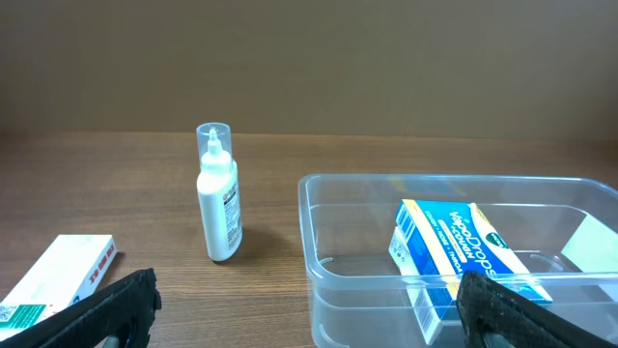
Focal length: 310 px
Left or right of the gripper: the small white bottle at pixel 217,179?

Left, no doubt.

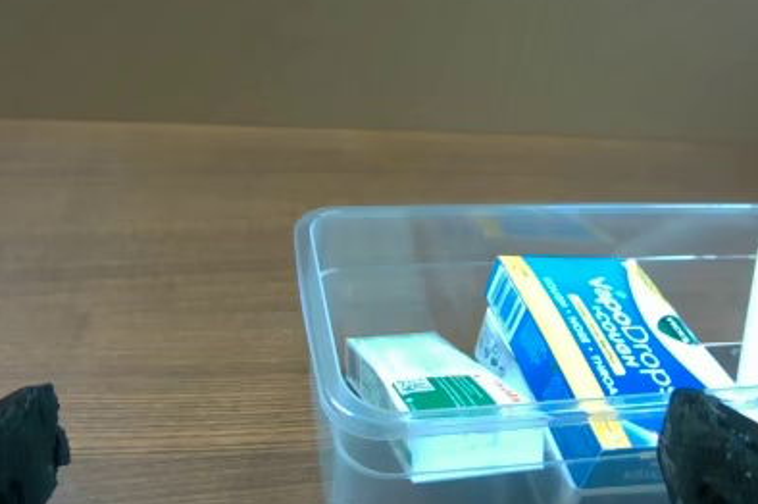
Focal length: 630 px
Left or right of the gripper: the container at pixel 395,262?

Right, no doubt.

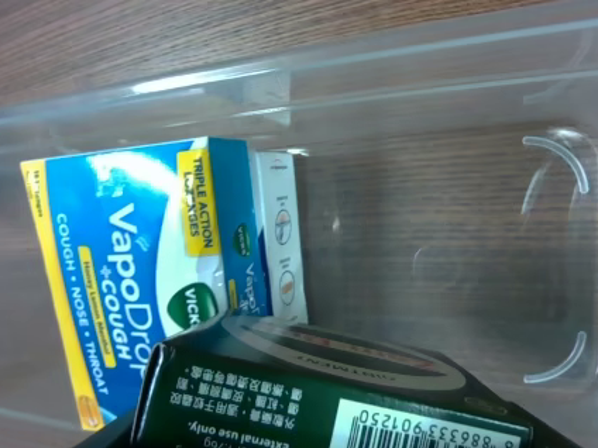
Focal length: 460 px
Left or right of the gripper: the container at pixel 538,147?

Right, no doubt.

